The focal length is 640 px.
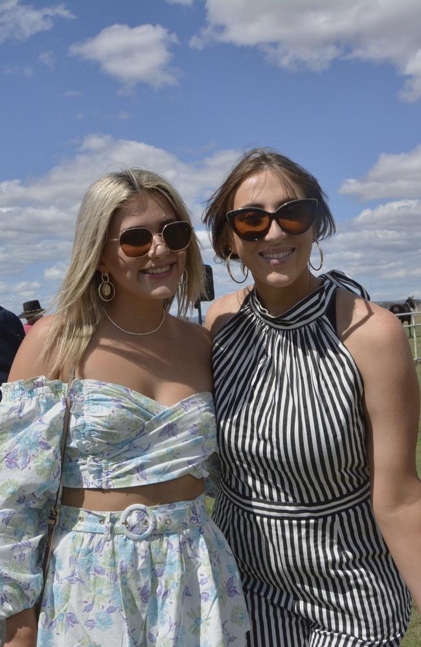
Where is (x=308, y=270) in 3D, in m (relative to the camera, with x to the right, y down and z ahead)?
(0.40, -0.22, 2.62)

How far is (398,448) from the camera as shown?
2258 mm

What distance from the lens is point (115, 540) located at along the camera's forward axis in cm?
214

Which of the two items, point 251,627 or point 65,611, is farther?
point 251,627

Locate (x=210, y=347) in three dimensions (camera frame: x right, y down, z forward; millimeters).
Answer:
(1, 106, 2801)

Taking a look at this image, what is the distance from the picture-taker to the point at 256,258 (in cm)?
248

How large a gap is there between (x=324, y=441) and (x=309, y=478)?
0.16 meters

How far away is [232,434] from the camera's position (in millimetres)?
2451

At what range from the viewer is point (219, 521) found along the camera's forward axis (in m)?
2.70

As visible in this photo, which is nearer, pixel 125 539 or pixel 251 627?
pixel 125 539

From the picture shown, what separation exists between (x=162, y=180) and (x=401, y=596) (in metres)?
1.84

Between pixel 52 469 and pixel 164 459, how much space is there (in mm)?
376

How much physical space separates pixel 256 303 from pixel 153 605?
1.23 metres

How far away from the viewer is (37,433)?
2.15m

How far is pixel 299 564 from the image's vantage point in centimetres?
241

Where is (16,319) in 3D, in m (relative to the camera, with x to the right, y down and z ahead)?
(-0.98, -0.02, 3.23)

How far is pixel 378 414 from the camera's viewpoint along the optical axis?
2.25m

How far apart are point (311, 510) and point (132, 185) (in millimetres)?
1389

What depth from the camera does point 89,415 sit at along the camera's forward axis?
7.16 ft

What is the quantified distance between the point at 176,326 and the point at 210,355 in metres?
0.19
